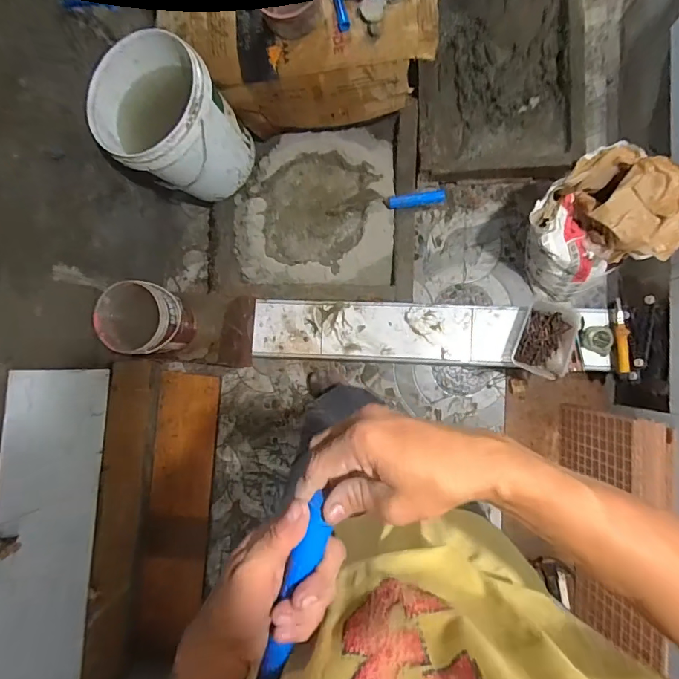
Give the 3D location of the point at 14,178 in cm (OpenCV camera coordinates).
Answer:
(-67.2, -33.3, 88.6)

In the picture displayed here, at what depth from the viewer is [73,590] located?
3.434 ft

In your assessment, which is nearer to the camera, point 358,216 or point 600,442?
point 600,442

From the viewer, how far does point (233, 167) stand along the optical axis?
1149 millimetres

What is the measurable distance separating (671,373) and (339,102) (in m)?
1.013

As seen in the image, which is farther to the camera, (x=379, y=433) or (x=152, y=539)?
(x=152, y=539)

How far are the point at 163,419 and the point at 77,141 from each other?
0.804m

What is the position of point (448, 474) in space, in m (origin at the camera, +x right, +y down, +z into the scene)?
(0.070, 0.087, 0.277)

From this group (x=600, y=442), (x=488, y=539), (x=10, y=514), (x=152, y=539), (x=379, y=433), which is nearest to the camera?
(x=379, y=433)

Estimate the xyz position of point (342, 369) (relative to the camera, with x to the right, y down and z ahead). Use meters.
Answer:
(0.010, 0.092, 1.305)

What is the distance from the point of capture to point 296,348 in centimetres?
118.7

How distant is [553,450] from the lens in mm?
1197

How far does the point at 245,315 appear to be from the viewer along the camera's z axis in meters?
1.203

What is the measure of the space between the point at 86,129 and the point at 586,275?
125.2 centimetres

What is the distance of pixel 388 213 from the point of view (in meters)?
1.196

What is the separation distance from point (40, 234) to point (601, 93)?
4.964ft

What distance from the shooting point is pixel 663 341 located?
951mm

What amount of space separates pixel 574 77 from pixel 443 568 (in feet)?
4.251

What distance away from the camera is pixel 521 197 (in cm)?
123.6

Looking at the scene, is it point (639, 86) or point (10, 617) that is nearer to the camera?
point (10, 617)

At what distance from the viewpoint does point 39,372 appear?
35.25 inches

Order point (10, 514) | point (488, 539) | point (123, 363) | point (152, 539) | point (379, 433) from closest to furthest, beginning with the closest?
point (379, 433) < point (488, 539) < point (10, 514) < point (123, 363) < point (152, 539)

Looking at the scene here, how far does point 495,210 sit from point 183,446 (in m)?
1.188
